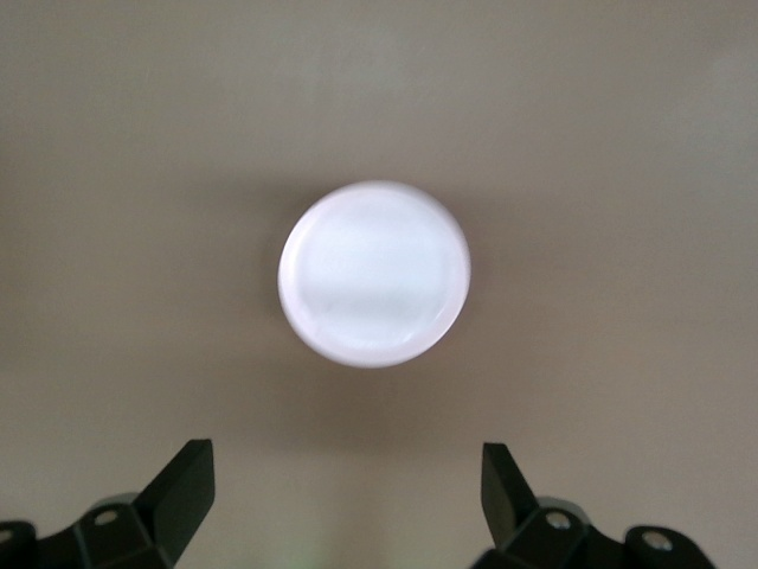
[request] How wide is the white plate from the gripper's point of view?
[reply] 7.3 inches
